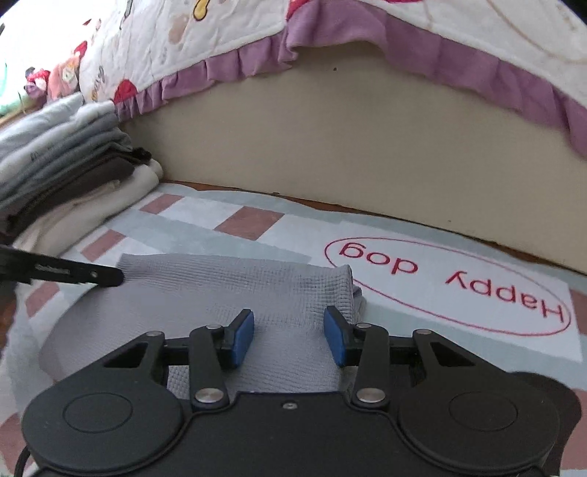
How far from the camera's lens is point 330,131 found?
29.7 cm

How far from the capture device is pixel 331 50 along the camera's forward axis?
0.232m

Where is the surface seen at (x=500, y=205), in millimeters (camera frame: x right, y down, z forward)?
(229, -54, 228)

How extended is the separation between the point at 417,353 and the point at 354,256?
19.0 cm

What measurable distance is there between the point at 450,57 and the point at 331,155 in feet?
0.611

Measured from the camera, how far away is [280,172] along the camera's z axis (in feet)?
1.226

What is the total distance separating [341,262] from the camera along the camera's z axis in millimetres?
263

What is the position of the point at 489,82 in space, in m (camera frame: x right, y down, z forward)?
(0.182, -0.157, 0.160)

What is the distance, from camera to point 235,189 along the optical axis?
0.440 meters

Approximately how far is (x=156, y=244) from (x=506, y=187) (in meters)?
0.429

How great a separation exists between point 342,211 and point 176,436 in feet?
1.051

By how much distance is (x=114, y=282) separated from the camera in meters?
0.211

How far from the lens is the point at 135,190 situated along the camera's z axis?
1.484ft

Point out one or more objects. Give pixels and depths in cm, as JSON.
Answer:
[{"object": "purple frill", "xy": [367, 37], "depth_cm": 15.7}]

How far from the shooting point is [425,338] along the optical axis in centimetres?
8.6

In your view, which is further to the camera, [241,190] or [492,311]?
[241,190]

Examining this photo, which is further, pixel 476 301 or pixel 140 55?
pixel 140 55

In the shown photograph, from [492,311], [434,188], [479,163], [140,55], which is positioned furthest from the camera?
[140,55]
